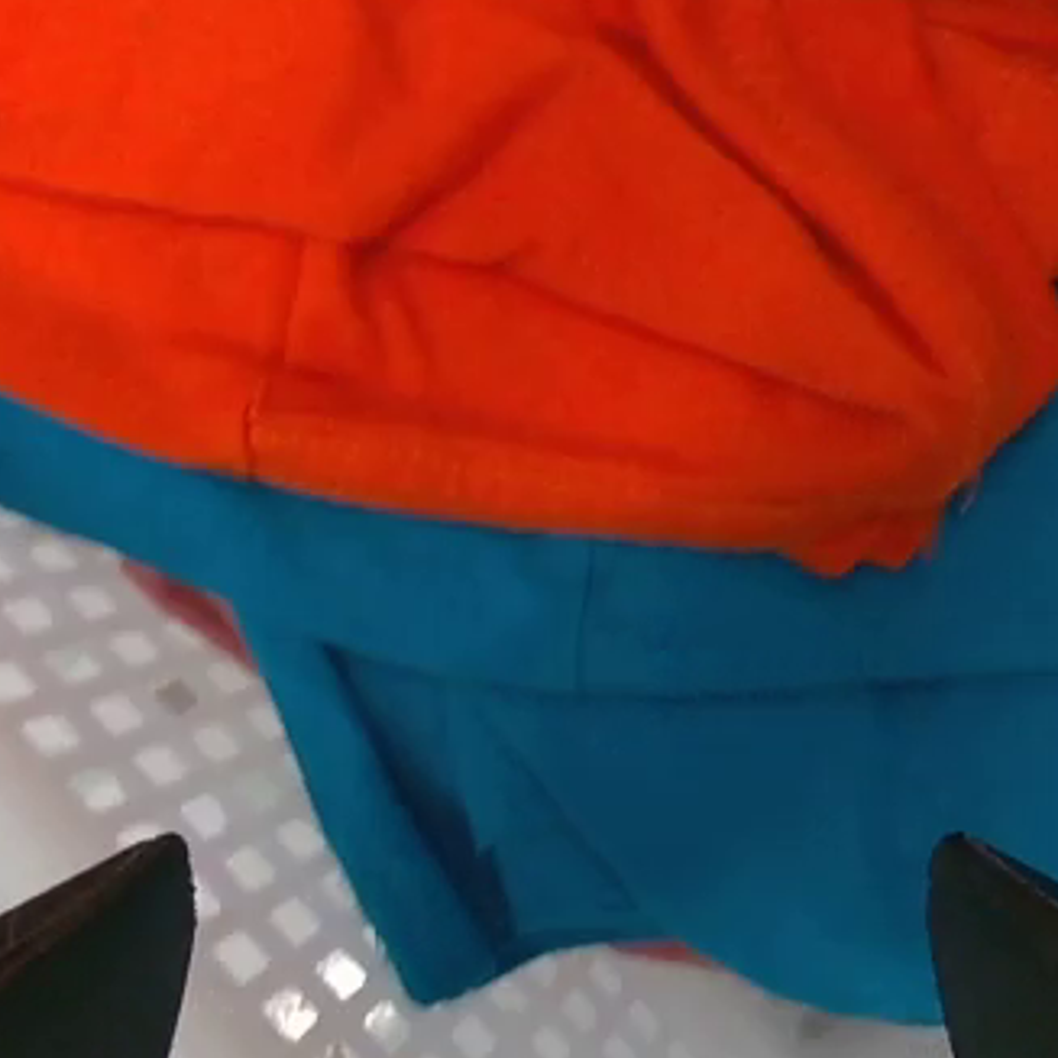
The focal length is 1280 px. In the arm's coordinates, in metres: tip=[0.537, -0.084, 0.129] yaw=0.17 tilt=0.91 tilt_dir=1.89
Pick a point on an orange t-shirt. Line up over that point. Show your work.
Orange t-shirt: at (596, 231)
Where the gripper would land: (609, 850)
Offset right in the image ≈ 0.000 m
Offset up in the image ≈ 0.087 m
Image right, in the arm's axes = (cos(yaw), sin(yaw)) = (cos(0.17), sin(0.17)) = (0.986, 0.169)
Image up, in the arm's axes = (-sin(yaw), cos(yaw)) = (-0.169, 0.986)
Move = offset right * image right + offset up * image up = 0.000 * (0.986, 0.169) + 0.087 * (-0.169, 0.986) = (-0.015, 0.086) m
Target = tip + move = (0.537, -0.084) + (-0.015, 0.086) = (0.522, 0.002) m
Length of the move = sqrt((-0.015)^2 + 0.086^2) = 0.087 m
Lined up before moving (within 0.02 m)? 0.087 >= 0.02, so no
